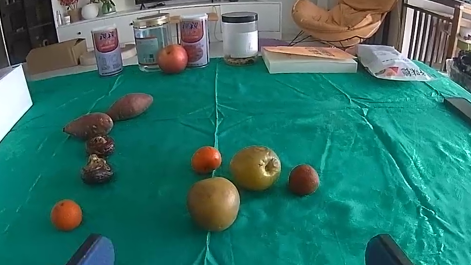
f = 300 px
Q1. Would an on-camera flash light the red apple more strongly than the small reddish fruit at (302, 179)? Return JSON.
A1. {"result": "no"}

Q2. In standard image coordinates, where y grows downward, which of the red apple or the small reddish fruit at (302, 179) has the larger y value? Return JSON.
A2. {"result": "the small reddish fruit"}

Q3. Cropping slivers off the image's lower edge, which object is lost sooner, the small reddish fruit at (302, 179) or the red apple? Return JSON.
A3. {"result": "the small reddish fruit"}

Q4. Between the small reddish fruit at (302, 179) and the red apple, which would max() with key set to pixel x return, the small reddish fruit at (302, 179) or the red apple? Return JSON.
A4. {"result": "the small reddish fruit"}

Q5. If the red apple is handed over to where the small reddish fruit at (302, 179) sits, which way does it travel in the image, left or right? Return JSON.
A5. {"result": "right"}

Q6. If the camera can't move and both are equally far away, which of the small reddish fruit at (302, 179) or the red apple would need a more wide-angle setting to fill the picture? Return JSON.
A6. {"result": "the red apple"}

